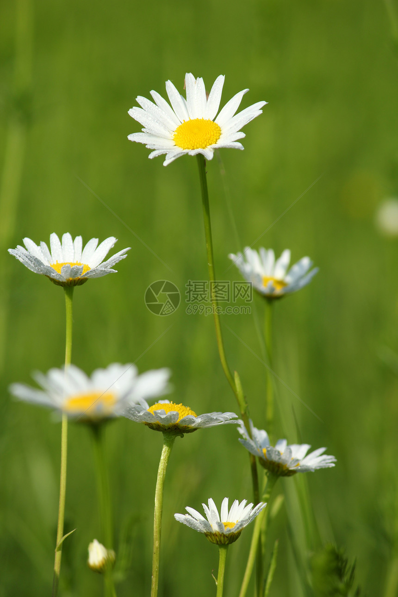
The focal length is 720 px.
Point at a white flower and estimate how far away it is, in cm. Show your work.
Location: (93, 390)
Endpoints: (14, 395), (167, 385)
Size in the image = √((167 − 14)² + (395 − 385)²) = 153 px
True size ≈ 4.5 cm
Depth = focal length × true size / size in the image = 720 × 4.5 / 153 = 21.2 cm
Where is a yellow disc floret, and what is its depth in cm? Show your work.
Location: (90, 404)
Endpoints: (63, 406), (115, 403)
Size in the image = √((115 − 63)² + (406 − 403)²) = 52 px
True size ≈ 1.5 cm
Depth = focal length × true size / size in the image = 720 × 1.5 / 52 = 20.8 cm
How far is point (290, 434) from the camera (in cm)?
30.1
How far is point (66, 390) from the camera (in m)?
0.216
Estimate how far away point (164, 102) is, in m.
0.298
